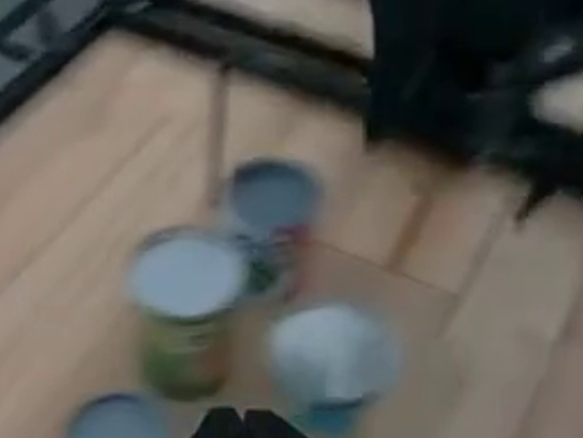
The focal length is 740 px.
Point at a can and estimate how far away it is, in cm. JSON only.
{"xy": [187, 270], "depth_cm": 43.8}
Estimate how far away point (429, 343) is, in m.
0.526
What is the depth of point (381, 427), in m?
0.535
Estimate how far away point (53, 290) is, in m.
0.601
